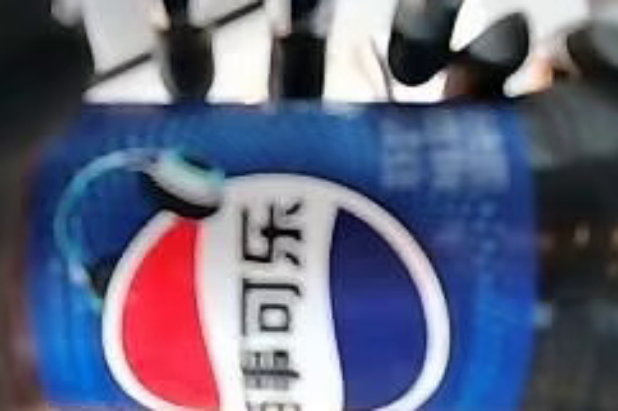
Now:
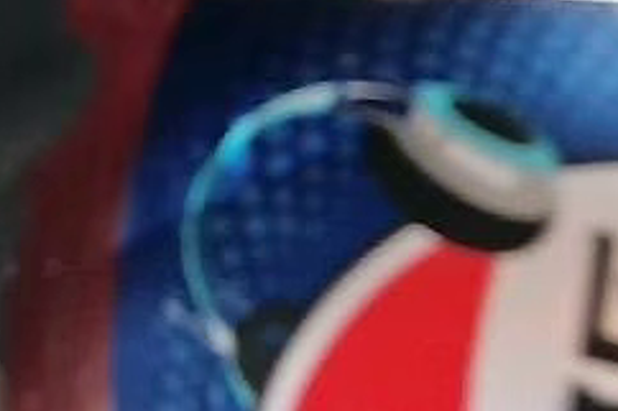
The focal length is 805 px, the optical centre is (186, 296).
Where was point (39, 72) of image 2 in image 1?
on the gripper
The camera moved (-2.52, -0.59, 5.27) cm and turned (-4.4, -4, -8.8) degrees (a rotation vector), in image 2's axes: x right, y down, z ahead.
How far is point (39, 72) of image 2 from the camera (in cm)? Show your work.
In image 1: it moves with the camera, so can't triangulate
Estimated depth ~ 6.1 cm
